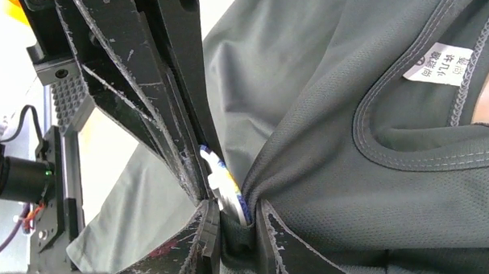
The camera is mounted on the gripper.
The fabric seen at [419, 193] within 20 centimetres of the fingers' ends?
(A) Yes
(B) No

A

